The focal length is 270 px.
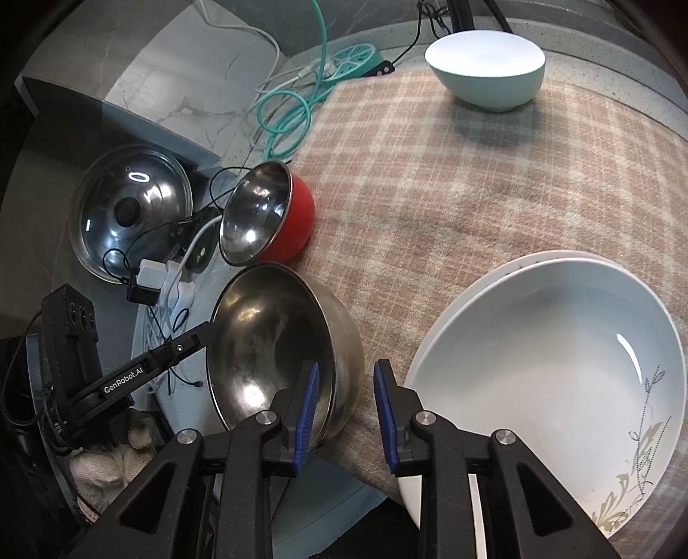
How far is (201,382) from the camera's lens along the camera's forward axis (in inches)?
15.12

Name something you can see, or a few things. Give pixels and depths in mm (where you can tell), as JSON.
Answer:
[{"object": "stacked white plates", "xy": [550, 379], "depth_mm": 112}, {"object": "pale green bowl", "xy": [486, 69]}]

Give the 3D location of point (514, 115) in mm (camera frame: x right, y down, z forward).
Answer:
(152, -166, 160)

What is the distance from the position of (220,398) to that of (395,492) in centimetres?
16.6

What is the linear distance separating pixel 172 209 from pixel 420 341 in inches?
22.11

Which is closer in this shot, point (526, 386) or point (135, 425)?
point (526, 386)

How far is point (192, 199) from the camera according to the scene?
51.2 centimetres

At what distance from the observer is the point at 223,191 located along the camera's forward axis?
0.46 m

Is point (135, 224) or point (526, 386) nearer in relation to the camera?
point (526, 386)

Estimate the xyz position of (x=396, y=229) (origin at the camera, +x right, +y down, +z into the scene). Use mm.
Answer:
(42, -57, 211)

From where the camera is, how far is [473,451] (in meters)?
0.07

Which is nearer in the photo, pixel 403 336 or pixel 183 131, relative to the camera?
pixel 403 336

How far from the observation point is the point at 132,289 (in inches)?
14.57

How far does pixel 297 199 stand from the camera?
0.21 meters

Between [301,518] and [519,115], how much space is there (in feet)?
2.56

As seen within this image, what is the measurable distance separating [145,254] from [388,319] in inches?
20.99

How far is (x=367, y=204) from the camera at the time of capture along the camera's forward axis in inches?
8.97

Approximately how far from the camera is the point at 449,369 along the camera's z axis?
5.10 inches
